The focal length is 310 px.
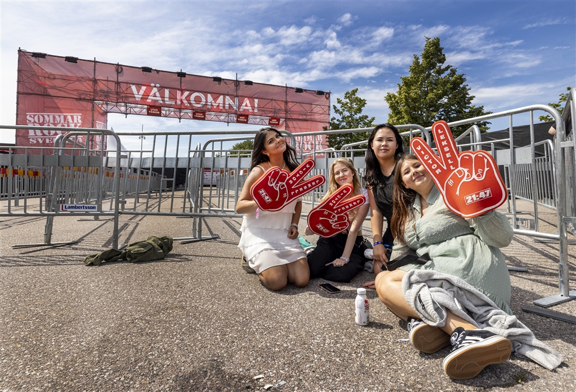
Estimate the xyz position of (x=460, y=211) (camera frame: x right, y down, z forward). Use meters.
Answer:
(1.10, 0.10, 2.01)

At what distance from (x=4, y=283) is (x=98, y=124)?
2917cm

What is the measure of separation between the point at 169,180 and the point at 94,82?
26.6m

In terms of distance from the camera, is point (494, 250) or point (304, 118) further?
point (304, 118)

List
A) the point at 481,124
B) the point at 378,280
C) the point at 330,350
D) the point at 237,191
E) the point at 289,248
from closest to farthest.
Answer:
the point at 330,350 → the point at 378,280 → the point at 289,248 → the point at 237,191 → the point at 481,124

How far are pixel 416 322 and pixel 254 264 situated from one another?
63.5 inches

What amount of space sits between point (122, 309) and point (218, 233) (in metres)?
3.76

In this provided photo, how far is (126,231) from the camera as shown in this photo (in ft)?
20.8

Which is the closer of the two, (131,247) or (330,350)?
(330,350)

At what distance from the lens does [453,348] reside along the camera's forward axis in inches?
65.0

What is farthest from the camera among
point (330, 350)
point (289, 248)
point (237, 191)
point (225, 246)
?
point (237, 191)

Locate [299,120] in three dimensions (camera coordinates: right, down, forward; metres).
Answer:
(1.22, -7.86, 32.53)

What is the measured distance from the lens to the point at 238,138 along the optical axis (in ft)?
17.3

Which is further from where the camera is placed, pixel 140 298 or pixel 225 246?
pixel 225 246

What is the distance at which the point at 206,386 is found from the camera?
1.51 m

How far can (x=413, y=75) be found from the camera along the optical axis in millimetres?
20172

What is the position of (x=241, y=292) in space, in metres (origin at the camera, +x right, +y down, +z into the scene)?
(-0.42, 0.87, 2.83)

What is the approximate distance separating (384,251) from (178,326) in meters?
1.83

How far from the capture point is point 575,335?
6.60ft

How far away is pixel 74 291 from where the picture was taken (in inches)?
112

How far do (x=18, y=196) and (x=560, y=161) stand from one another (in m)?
8.03

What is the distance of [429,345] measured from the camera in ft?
5.78

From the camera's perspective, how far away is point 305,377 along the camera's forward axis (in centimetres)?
157
